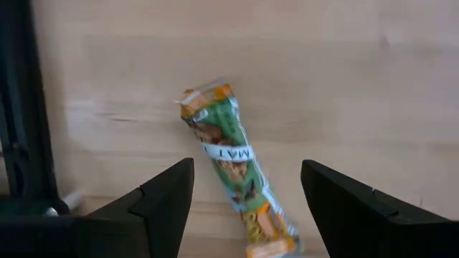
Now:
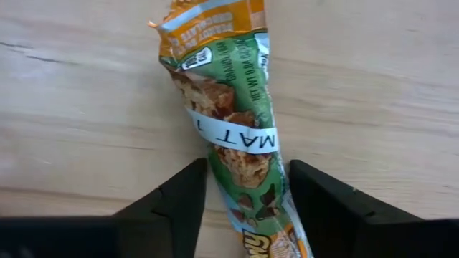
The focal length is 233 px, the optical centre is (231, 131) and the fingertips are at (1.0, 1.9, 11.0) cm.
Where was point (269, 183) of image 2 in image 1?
[248, 178]
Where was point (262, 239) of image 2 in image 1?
[251, 214]
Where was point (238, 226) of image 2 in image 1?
[237, 208]
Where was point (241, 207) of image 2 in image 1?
[236, 194]
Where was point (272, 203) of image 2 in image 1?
[254, 190]
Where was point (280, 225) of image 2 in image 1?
[261, 203]
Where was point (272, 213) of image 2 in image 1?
[254, 196]
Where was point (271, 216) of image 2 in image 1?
[254, 197]
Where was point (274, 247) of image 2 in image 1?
[259, 219]
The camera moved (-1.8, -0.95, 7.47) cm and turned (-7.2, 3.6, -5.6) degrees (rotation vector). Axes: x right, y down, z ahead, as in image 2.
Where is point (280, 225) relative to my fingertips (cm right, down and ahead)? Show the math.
Match in image 1: (261, 203)
Lens distortion: small
With the camera's turn undone = (261, 203) rotated by (7.2, -3.6, 5.6) degrees = (240, 173)
Disparity in y = 173 - 225 = -52 px
Pixels from centre = 173 - 131 = 42 px
Depth = (focal length * move down - pixels from centre * move ahead) / disparity = (233 * (-0.95) - 42 * 7.47) / (-52) = (-221.35 - 313.74) / (-52) = -535.09 / (-52) = 10.3 cm
Right of the camera = (x - centre x) * depth / focal length = (280 - 231) * 10.3 / 233 = 2.2 cm
Down from the camera = (y - centre y) * depth / focal length = (225 - 131) * 10.3 / 233 = 4.2 cm
From the fingertips = (right, down, depth) - fingertips = (2.2, 4.2, 10.3) - (1.0, 1.9, 11.0) = (1.2, 2.3, -0.7) cm
If I closed now, would that point be between the fingertips? no
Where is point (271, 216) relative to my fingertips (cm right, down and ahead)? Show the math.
Match in image 1: (254, 197)
Lens distortion: small
With the camera's turn undone = (254, 197) rotated by (7.2, -3.6, 5.6) degrees = (234, 167)
Disparity in y = 167 - 216 = -49 px
Pixels from centre = 167 - 131 = 36 px
Depth = (focal length * move down - pixels from centre * move ahead) / disparity = (233 * (-0.95) - 36 * 7.47) / (-49) = (-221.35 - 268.92) / (-49) = -490.27 / (-49) = 10.0 cm
Right of the camera = (x - centre x) * depth / focal length = (271 - 231) * 10.0 / 233 = 1.7 cm
Down from the camera = (y - centre y) * depth / focal length = (216 - 131) * 10.0 / 233 = 3.6 cm
From the fingertips = (right, down, depth) - fingertips = (1.7, 3.6, 10.0) - (1.0, 1.9, 11.0) = (0.7, 1.7, -1.0) cm
If I closed now, would that point be between the fingertips? maybe
